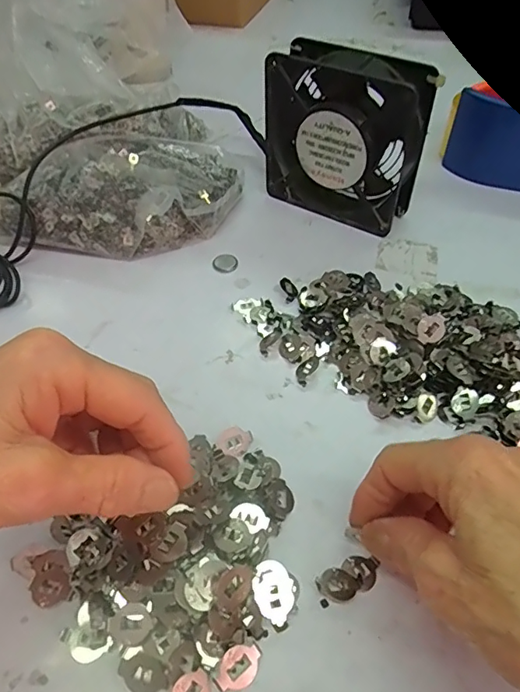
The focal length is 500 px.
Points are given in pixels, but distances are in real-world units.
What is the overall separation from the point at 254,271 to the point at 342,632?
0.250m

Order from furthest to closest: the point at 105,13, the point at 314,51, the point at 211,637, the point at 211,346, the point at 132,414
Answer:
the point at 105,13 > the point at 314,51 > the point at 211,346 > the point at 211,637 > the point at 132,414

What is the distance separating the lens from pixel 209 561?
0.741ft

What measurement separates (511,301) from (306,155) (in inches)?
7.54

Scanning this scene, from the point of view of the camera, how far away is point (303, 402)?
304mm

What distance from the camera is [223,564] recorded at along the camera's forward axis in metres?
0.226

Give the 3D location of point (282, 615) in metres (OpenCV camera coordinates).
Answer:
(0.010, 0.120, 0.222)

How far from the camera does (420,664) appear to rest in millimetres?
212

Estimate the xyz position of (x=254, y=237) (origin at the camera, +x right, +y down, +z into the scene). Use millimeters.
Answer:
(-4, -90, 412)

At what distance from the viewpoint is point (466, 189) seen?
0.449 metres

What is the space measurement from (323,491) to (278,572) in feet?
0.165

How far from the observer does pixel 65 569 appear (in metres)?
0.237

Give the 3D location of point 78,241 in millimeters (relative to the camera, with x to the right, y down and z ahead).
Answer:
(-141, -81, 387)

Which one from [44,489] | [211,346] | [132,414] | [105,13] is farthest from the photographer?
[105,13]

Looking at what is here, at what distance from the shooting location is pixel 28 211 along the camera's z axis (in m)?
0.380

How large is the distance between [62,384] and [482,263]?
0.330m

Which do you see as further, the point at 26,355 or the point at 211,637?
the point at 211,637

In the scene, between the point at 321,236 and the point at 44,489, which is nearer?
the point at 44,489

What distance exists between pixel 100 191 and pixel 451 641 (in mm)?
361

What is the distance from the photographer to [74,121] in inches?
15.83

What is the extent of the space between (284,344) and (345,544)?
132 millimetres

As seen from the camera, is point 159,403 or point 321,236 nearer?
point 159,403

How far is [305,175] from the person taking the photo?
1.384 feet
